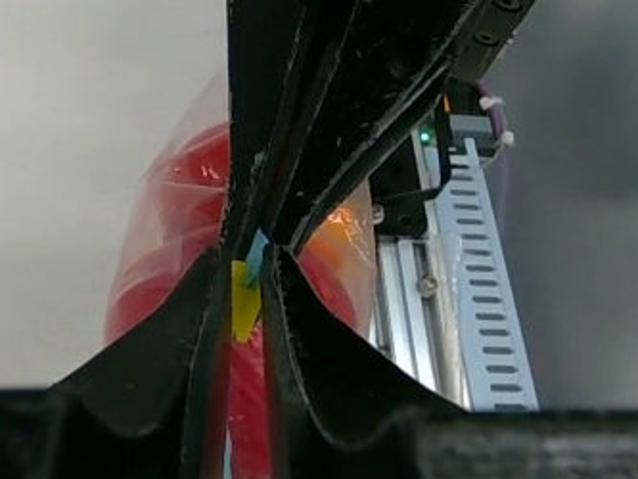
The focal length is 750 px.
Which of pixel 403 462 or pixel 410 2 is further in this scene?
pixel 410 2

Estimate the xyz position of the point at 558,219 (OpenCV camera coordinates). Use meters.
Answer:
(0.155, -0.014, 0.509)

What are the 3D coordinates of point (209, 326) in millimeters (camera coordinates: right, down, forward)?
(-17, 13, 113)

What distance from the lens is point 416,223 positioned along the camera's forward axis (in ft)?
1.551

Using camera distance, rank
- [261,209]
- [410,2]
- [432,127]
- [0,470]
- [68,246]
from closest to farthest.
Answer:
[0,470], [410,2], [261,209], [68,246], [432,127]

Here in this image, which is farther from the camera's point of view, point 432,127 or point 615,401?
point 432,127

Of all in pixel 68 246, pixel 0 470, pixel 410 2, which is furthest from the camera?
pixel 68 246

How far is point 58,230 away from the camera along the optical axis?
42.6cm

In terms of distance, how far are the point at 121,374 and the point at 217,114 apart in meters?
0.414

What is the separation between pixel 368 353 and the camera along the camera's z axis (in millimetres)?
94

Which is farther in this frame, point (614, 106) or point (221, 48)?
point (614, 106)

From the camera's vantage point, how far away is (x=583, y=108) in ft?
1.859

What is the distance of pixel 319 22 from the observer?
0.134 metres

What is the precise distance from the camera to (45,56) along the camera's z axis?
0.486m

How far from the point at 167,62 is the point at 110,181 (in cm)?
10.7

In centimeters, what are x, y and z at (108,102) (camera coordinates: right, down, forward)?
(-13.9, -9.0, 47.8)

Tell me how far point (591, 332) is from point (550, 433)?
1.520 ft

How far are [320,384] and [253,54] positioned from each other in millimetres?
77

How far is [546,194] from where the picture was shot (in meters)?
0.517

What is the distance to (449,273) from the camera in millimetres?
467

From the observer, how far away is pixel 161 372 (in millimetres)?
85

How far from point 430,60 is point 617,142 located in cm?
46.9

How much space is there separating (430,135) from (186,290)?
41.3 centimetres
